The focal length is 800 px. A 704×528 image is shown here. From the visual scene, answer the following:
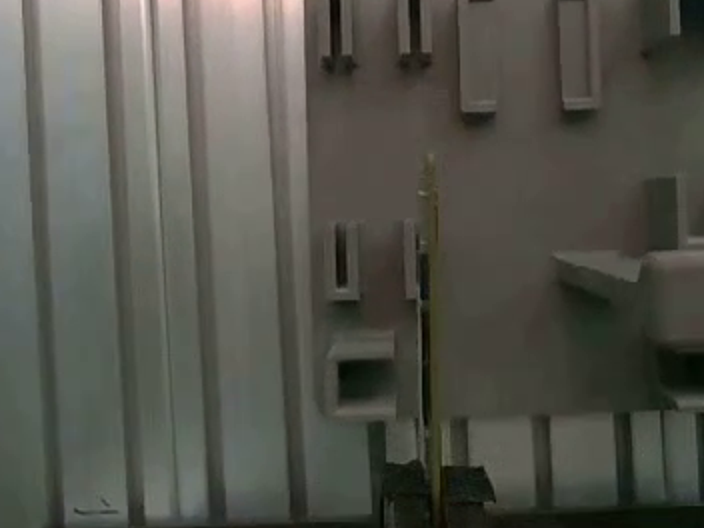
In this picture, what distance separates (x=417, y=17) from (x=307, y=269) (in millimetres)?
130

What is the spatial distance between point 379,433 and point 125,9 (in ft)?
0.791

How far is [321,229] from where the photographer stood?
378mm

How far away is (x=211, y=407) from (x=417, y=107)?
17.5 centimetres

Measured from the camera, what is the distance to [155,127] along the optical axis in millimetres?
387

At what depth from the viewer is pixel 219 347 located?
1.282 ft

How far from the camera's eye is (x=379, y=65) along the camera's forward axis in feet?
1.219

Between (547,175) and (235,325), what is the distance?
0.544 feet

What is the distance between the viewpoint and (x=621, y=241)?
37.1 cm

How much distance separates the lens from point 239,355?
390mm

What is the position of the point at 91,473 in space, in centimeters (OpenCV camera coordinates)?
(-12.6, 10.1, 39.7)

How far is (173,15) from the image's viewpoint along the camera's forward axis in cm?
38.3

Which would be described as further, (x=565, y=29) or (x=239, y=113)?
(x=239, y=113)

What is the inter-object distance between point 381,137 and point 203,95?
0.297 ft

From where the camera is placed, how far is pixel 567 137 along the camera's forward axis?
0.369 meters

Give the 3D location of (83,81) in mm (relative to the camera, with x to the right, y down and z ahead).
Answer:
(-132, -90, 387)

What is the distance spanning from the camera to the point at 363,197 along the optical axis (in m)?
0.376

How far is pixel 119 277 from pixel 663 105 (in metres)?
0.275

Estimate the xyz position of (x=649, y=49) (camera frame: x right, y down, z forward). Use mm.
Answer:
(139, -100, 358)
